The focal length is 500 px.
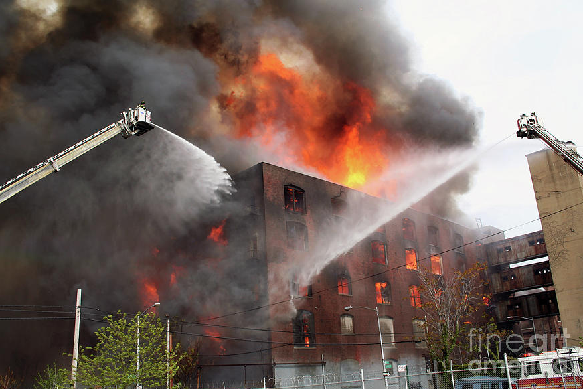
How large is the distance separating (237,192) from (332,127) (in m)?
16.5

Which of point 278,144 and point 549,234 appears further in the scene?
point 278,144

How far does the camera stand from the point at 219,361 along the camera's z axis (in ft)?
119

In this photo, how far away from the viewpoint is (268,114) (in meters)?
49.1

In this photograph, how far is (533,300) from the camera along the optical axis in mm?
52377

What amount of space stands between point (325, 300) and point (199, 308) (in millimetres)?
9486

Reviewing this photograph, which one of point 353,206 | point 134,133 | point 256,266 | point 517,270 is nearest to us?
point 134,133

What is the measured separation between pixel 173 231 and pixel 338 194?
14.4 m

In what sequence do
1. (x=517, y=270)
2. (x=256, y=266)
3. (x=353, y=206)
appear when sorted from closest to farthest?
1. (x=256, y=266)
2. (x=353, y=206)
3. (x=517, y=270)

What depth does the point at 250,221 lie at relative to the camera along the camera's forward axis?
123ft

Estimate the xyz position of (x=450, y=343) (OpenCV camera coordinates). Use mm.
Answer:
(9918, 9297, 31422)

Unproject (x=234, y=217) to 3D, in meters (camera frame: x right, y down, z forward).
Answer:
(-4.39, 1.75, 38.83)

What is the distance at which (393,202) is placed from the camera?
49.3 meters

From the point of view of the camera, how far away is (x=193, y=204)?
129 feet

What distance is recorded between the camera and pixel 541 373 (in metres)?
16.9

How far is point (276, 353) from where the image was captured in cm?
3363

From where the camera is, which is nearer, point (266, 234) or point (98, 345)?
point (98, 345)

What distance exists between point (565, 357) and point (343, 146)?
122ft

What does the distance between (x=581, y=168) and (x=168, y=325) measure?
2150 cm

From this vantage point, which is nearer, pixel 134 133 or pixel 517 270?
pixel 134 133

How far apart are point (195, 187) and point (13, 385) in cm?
1855

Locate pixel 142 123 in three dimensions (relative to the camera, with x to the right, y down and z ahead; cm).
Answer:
(-517, -247, 1752)

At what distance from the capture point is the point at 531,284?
171 ft
